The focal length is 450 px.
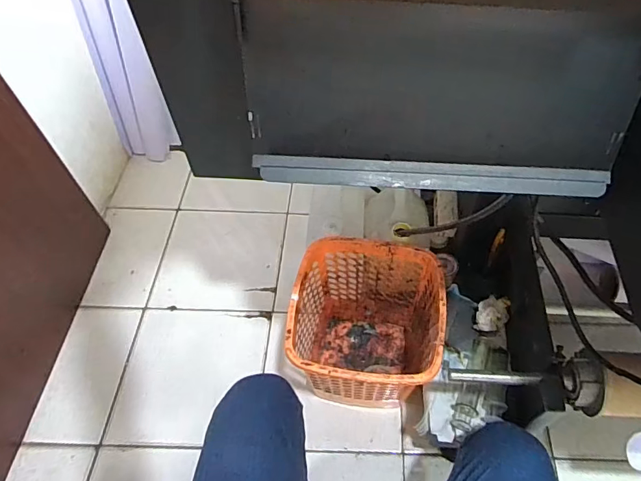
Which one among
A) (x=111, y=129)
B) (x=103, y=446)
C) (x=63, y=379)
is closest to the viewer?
(x=103, y=446)

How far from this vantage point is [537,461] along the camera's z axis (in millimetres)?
610

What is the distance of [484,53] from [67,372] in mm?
1079

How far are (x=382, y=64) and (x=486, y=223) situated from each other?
0.460 m

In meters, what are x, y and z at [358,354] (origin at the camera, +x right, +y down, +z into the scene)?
(0.090, 0.263, 1.033)

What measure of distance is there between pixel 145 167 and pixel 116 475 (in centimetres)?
90.6

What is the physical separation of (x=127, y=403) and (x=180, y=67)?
0.808 m

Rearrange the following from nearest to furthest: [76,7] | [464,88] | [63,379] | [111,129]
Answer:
[464,88] → [63,379] → [76,7] → [111,129]

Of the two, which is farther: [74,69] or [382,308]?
[74,69]

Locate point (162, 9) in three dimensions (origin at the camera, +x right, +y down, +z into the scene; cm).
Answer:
(-13.9, -20.6, 41.8)

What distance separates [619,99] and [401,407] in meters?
0.749

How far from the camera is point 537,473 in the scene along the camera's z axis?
597mm

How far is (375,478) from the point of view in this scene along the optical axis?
0.866m

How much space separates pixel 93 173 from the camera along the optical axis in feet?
4.310

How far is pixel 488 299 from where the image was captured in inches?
34.37

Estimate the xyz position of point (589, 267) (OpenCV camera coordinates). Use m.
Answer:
(0.442, 0.044, 0.698)

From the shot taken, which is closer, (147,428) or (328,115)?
(328,115)

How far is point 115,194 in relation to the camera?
1.409m

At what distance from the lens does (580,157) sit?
0.428 meters

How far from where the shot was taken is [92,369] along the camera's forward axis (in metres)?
1.062

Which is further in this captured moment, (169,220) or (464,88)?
(169,220)

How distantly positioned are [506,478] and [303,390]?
1.721ft

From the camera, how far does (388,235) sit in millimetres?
902
